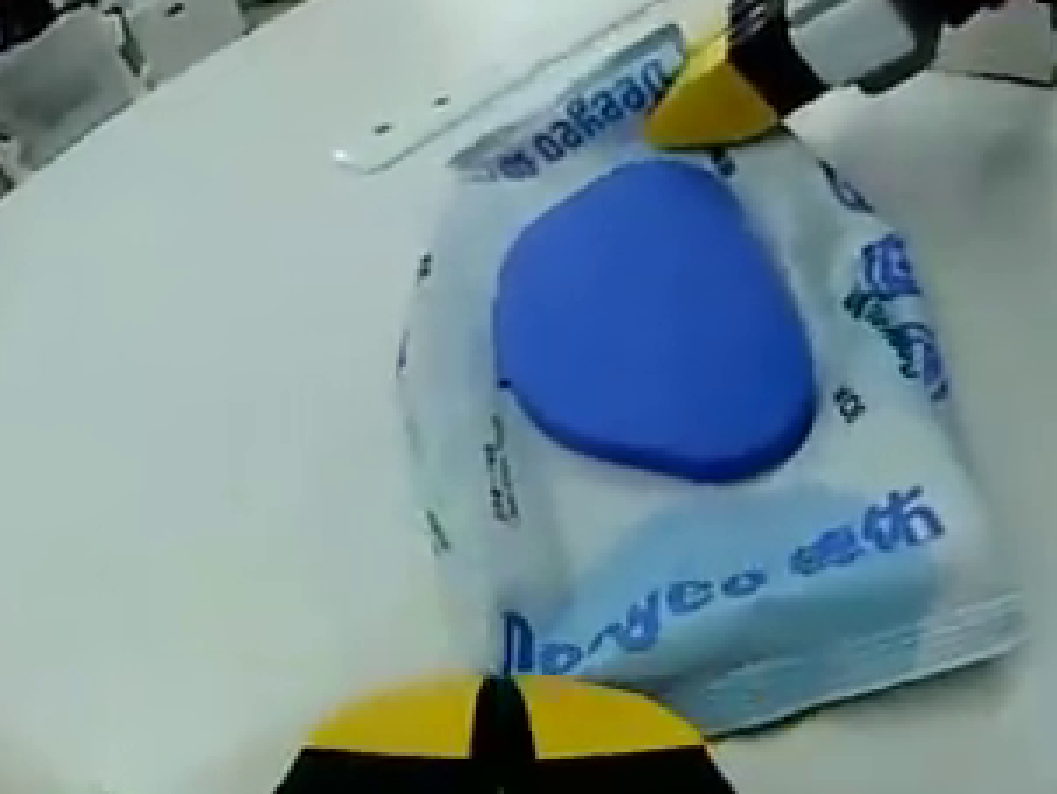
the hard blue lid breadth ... 71 millimetres
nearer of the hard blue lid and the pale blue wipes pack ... the pale blue wipes pack
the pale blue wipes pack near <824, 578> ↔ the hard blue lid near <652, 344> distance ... 76 millimetres
